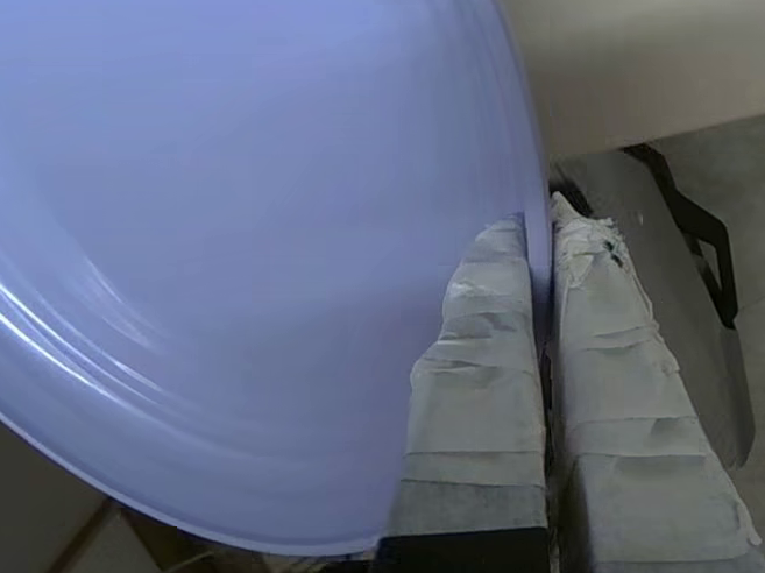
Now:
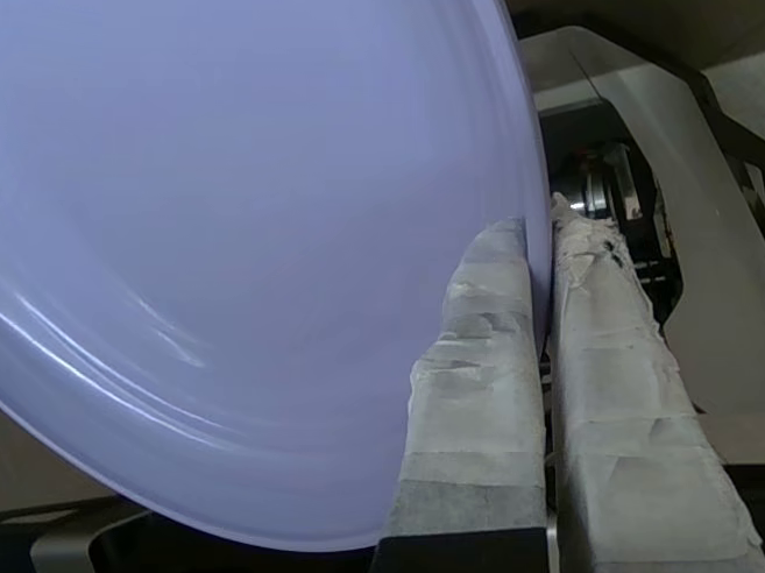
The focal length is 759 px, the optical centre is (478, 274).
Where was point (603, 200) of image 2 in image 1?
hidden
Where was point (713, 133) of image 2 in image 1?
[670, 210]
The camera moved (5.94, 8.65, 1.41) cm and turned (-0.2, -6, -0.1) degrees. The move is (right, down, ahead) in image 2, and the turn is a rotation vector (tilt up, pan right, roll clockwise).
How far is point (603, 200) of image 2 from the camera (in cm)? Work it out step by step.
Same point in image 1: hidden, so can't triangulate
Estimated depth ≈ 98.0 cm
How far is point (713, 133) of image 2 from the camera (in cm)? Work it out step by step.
Same point in image 1: (670, 210)
Lens distortion: small
Corrected for the turn = (670, 210) rotated by (0.2, 6, 0.1) degrees = (757, 206)
Disparity in y = 206 - 133 = 73 px
Pixels from centre = 206 - 274 = -68 px
Depth = (focal length * move down - pixels from centre * move ahead) / disparity = (759 * 8.65 - (-68) * 1.41) / 73 = (6565.35 - (-95.88)) / 73 = 6661.23 / 73 = 91.2 cm
